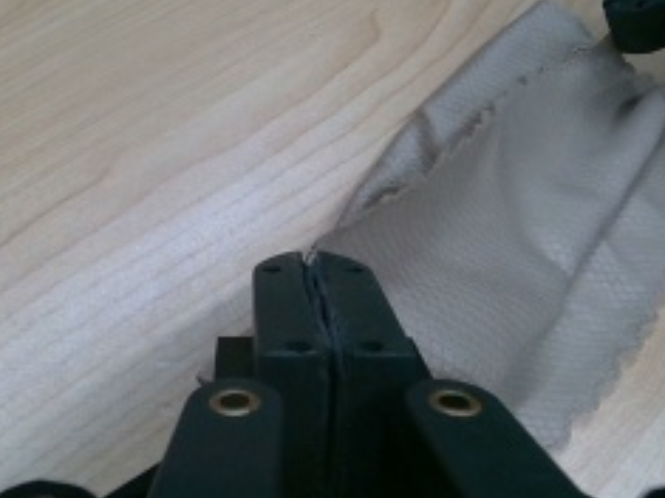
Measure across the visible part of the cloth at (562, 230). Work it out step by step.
Physical size ≈ 10.6 cm
Endpoints: (410, 120), (659, 301)
Size in pixels = √((659 - 410)² + (301 - 120)²) = 308 px
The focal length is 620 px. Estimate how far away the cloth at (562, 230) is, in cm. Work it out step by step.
Depth = focal length · physical size / size in pixels = 620 · 10.6 / 308 = 21.3 cm
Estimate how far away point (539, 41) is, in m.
0.248
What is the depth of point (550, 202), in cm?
21.1
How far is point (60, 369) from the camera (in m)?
0.175
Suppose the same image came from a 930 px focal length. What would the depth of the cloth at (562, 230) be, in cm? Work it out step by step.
Depth = focal length · physical size / size in pixels = 930 · 10.6 / 308 = 32.0 cm
